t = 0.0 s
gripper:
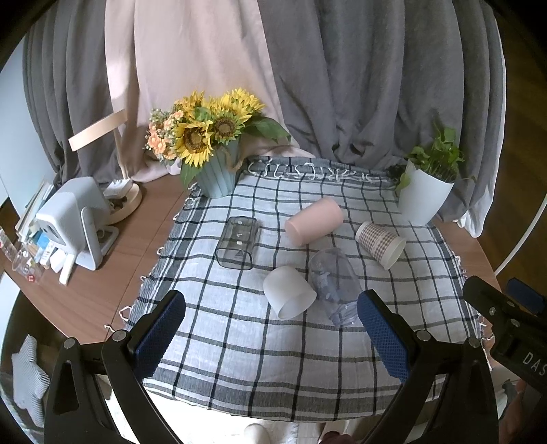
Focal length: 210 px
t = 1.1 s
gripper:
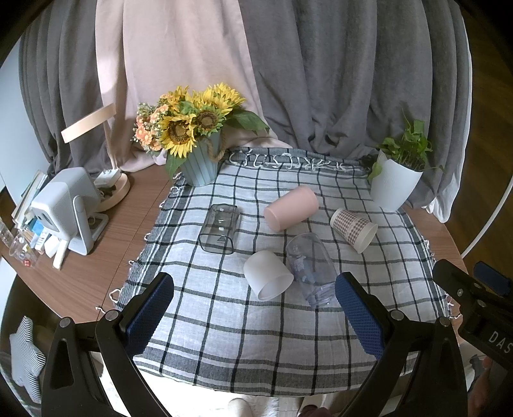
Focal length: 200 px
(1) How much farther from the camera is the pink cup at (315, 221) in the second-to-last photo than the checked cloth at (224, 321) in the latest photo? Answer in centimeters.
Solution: 11.2
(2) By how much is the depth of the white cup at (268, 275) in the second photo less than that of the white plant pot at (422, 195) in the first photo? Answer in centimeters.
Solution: 12.3
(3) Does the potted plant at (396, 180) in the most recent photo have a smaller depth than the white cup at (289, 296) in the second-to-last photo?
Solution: No
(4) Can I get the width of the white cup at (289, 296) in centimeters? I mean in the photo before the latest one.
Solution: 6.5
